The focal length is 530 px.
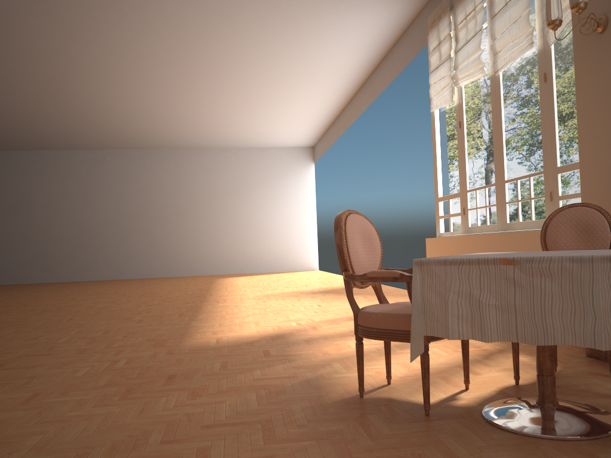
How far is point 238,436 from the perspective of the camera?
210cm

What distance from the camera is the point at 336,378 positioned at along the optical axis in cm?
297

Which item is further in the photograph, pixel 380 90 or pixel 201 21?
pixel 380 90

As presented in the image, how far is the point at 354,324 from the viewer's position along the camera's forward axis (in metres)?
2.57

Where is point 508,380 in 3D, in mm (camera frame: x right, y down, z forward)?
(1070, 763, 2788)

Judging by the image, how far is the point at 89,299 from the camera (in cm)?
920

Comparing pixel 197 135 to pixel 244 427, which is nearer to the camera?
pixel 244 427

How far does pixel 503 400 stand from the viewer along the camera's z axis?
7.83 ft

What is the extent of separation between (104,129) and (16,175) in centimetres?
420

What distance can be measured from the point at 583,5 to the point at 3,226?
16674 millimetres

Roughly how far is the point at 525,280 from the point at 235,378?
1.80 m

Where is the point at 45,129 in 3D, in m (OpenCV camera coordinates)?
(-6.61, -2.68, 13.42)

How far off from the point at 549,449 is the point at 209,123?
41.2 feet

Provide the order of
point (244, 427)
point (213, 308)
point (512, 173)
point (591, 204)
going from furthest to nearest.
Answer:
point (213, 308), point (512, 173), point (591, 204), point (244, 427)

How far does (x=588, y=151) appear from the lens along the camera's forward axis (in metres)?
3.18

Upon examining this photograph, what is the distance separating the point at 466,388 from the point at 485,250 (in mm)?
2857

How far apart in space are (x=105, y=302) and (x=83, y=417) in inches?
248

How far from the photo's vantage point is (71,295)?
1024 cm

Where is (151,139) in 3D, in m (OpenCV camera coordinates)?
(-4.41, -2.73, 15.11)

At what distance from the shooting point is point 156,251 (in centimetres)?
1634

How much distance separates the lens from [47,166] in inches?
629

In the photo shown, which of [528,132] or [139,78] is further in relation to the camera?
[139,78]

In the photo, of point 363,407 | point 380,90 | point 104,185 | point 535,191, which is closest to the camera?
point 363,407
